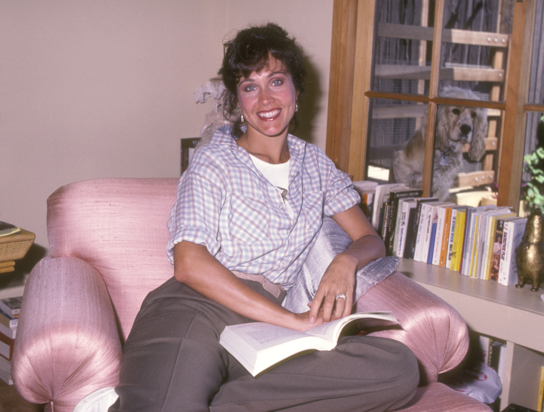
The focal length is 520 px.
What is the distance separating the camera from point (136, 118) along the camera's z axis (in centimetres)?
245

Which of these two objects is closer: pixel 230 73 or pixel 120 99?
pixel 230 73

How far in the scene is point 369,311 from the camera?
123cm

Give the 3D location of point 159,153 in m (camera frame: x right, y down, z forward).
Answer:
(-0.56, -0.26, 2.58)

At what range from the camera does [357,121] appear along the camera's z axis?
2.27 meters

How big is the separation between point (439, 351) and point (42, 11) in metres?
1.95

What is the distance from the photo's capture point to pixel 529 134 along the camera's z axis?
1.80 m

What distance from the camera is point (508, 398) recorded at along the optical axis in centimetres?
164

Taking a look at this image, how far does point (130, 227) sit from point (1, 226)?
0.53 meters

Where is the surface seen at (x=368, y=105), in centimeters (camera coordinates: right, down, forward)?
(41, -43, 224)

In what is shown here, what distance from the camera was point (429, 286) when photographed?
1.68 meters

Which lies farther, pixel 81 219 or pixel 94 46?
pixel 94 46

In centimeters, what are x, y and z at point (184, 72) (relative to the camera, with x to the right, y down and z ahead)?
(-44, -67, 260)

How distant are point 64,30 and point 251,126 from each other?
1.20 m

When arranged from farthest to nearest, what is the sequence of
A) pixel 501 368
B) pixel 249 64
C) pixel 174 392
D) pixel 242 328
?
pixel 501 368
pixel 249 64
pixel 242 328
pixel 174 392

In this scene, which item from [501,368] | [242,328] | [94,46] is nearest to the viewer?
[242,328]

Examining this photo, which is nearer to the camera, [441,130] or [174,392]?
[174,392]

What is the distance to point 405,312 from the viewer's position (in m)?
1.19

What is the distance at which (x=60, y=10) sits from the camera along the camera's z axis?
2.15m

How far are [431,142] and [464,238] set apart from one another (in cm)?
47

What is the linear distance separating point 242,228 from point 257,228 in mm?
37

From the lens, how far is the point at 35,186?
7.16 ft

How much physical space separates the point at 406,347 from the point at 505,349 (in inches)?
38.0
